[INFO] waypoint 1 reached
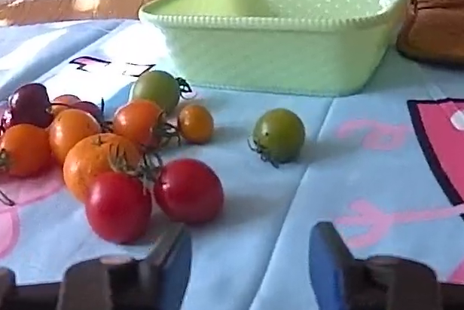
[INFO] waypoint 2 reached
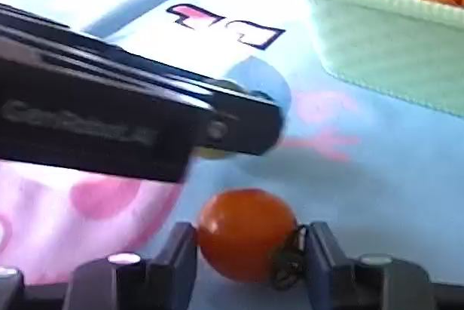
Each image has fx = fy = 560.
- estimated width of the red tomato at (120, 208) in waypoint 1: 2.9 centimetres
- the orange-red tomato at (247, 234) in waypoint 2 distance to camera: 13.7 centimetres
